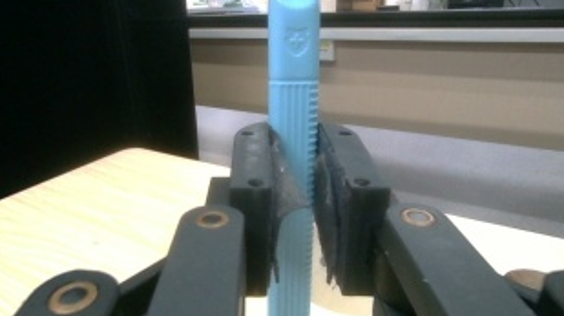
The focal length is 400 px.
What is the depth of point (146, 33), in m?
1.328
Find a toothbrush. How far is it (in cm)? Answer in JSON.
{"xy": [291, 63], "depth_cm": 8.9}
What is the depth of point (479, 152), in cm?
174.7
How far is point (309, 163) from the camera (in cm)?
9.5
